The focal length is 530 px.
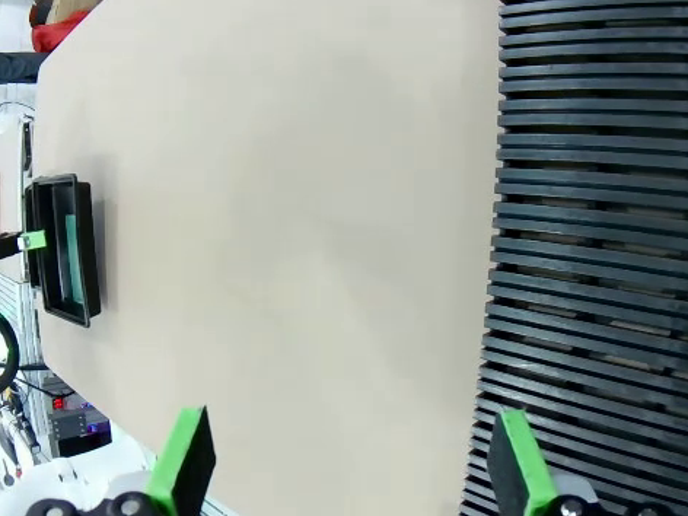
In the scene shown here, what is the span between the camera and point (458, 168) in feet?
0.892

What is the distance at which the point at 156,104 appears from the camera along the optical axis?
1.647 ft

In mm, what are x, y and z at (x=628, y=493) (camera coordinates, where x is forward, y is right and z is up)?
(189, 126, -103)

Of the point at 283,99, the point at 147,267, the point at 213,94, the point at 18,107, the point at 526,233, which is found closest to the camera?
the point at 526,233

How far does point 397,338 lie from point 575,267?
12.9 cm

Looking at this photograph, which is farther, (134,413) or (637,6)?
(134,413)

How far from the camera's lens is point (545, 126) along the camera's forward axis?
22.0cm

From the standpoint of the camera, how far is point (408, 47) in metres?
0.287

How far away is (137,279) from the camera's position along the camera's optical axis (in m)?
0.551

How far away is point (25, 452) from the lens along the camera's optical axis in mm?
1729

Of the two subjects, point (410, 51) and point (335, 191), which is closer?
point (410, 51)

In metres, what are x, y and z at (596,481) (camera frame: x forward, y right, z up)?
(0.199, 0.114, -0.099)

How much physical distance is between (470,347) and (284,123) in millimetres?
205

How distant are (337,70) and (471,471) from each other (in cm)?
25.5

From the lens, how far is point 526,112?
22.2cm

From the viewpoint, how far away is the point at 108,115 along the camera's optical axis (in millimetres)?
594

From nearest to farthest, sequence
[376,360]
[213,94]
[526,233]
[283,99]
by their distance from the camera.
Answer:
[526,233], [376,360], [283,99], [213,94]

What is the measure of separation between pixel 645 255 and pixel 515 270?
0.064m

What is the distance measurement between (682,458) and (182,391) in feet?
1.469

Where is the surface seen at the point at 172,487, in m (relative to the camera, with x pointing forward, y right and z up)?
(0.096, -0.035, -0.047)

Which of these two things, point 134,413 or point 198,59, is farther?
point 134,413

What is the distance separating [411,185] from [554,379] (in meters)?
0.134

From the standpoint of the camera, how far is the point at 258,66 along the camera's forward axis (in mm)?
383
